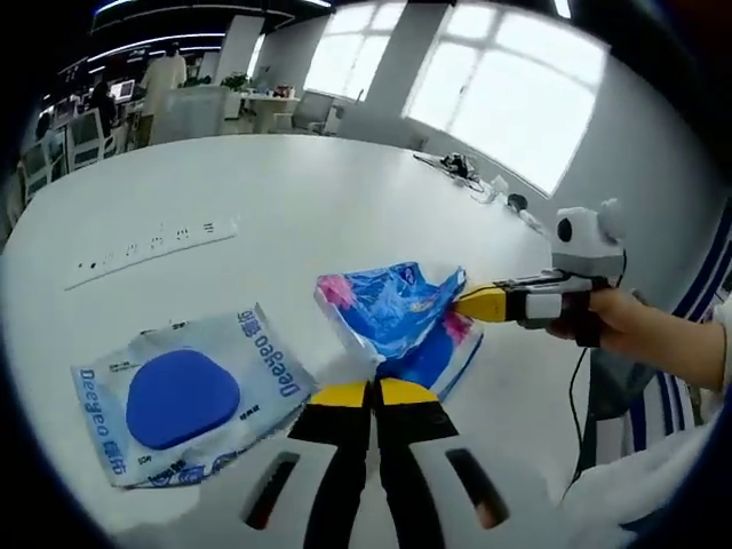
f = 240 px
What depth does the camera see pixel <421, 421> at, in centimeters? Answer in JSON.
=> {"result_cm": 7.3}
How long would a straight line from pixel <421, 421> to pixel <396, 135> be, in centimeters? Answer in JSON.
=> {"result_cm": 282.0}
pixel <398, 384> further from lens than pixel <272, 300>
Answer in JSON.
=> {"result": false}
